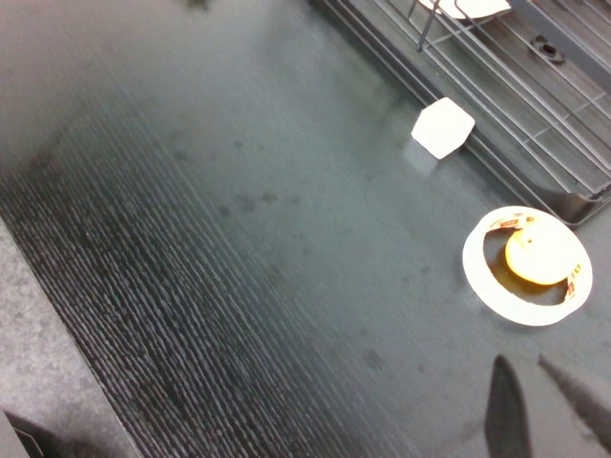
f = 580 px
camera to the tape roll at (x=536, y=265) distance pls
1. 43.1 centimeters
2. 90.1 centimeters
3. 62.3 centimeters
1
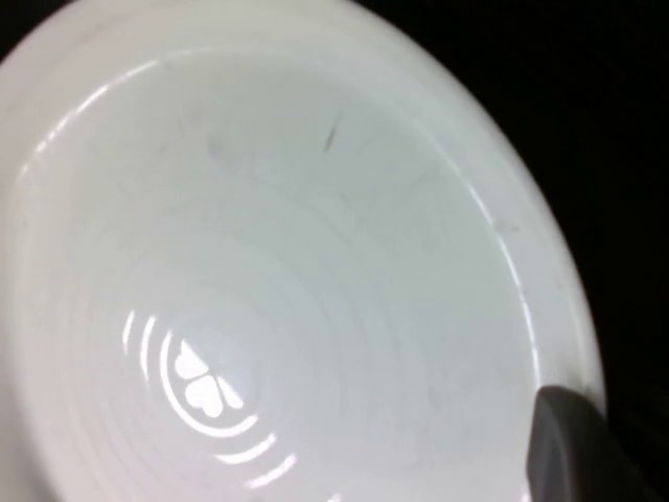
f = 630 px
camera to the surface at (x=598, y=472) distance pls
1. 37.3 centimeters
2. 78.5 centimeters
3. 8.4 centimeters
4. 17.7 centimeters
3
